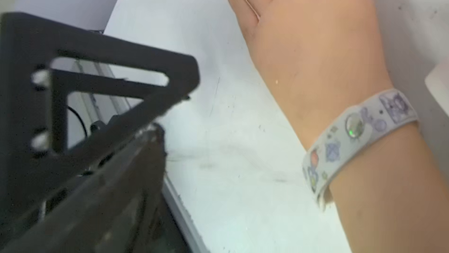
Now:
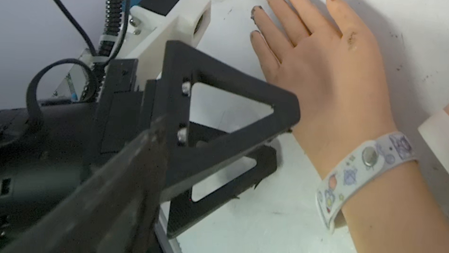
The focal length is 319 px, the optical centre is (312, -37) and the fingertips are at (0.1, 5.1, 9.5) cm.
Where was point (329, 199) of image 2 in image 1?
[313, 178]
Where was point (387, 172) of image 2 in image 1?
[377, 141]
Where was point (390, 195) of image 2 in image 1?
[381, 172]
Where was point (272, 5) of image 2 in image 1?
out of view
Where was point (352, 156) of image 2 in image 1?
[334, 127]
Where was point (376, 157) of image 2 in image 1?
[362, 126]
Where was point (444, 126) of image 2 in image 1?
out of view
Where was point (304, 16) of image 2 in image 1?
out of view
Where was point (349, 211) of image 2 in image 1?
[335, 192]
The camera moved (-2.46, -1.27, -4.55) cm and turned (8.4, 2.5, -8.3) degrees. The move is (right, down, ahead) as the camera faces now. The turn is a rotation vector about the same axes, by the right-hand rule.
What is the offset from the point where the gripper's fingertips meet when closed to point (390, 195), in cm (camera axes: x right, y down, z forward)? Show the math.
In image 1: (381, 172)
Lens distortion: small
With the camera's turn undone = (381, 172) rotated by (-8.4, -2.5, 8.3) degrees = (336, 253)
Shift in y = 253 - 195 = 58 px
Pixels from centre = 253 - (-37) = 290 px
Depth = (focal length × move down - pixels from centre × move ahead) / shift = (319 × (-1.27) - 290 × (-4.55)) / 58 = (-405.13 - (-1319.5)) / 58 = 914.37 / 58 = 15.8 cm
Right of the camera ≈ 3.9 cm
Down from the camera ≈ 10.8 cm
From the fingertips = (right, down, depth) - fingertips = (3.9, 10.8, 15.8) - (0.1, 5.1, 9.5) = (3.8, 5.7, 6.3) cm
Is that point where the fingertips would close? no
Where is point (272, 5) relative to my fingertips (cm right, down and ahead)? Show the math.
In image 1: out of view, so can't triangulate
Depth by eye ≈ 30.6 cm
Right of the camera ≈ -3.8 cm
Down from the camera ≈ 3.8 cm
From the fingertips = (right, down, depth) - fingertips = (-3.8, 3.8, 30.6) - (0.1, 5.1, 9.5) = (-3.9, -1.3, 21.1) cm
Is that point where the fingertips would close? no
